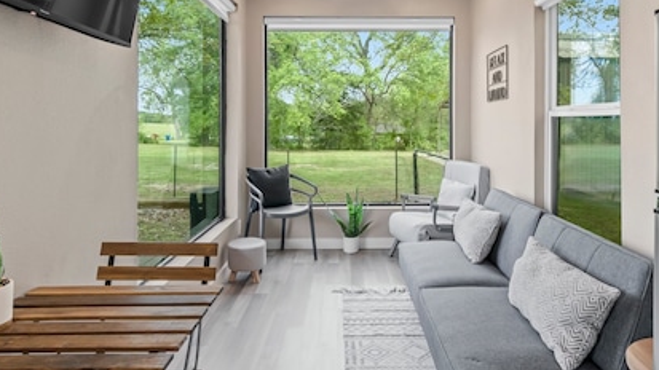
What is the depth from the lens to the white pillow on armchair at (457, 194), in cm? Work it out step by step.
Opposite edges: (438, 192), (474, 192)
Actual size parallel to the image plane ~ 33.1 cm
Apparent size = 474 - 438 = 36 px
Focal length ~ 510 px
Distance from the camera = focal length * actual size / apparent size = 510 * 33.1 / 36 = 468.9 cm
